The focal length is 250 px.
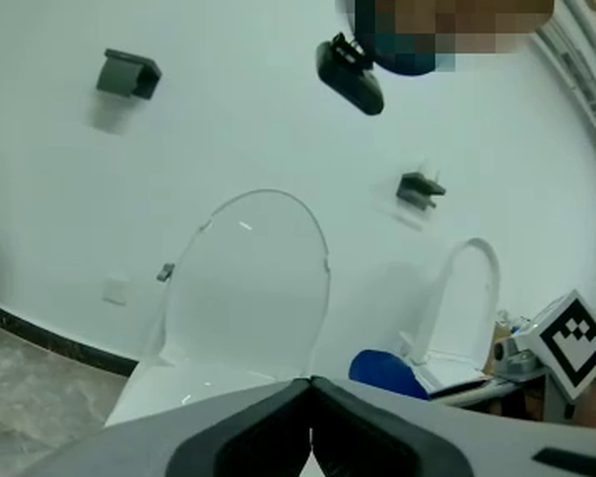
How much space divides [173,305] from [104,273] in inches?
18.86

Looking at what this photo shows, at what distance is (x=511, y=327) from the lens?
1083mm

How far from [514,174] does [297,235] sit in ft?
4.490

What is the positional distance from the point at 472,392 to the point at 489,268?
104.1 centimetres

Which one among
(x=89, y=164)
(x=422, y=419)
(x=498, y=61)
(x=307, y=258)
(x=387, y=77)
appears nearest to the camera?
(x=422, y=419)

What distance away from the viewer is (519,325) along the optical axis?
108.4 cm

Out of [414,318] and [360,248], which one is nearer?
[360,248]

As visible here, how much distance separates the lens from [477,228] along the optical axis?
43.58 inches

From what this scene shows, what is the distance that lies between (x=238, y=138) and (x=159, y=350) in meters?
0.668

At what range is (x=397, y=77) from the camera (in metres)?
0.908

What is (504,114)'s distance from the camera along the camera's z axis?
3.519ft

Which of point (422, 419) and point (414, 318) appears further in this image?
point (414, 318)

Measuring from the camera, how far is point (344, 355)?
40.26 inches

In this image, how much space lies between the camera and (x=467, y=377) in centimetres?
75.9

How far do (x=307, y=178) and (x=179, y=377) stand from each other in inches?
27.99

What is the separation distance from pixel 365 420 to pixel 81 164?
3.339ft

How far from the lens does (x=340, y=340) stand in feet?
3.297

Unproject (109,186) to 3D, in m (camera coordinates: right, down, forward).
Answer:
(-0.619, -0.179, 0.720)

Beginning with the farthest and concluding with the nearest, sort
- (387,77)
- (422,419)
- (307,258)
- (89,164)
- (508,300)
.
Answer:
(508,300), (387,77), (89,164), (307,258), (422,419)

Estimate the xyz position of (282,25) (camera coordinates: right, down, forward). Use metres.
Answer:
(-0.058, -0.776, 0.778)

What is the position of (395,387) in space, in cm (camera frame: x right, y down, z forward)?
(9.5, 14.4, 21.2)

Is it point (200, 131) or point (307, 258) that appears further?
point (200, 131)

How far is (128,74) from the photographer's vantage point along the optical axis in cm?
60.4
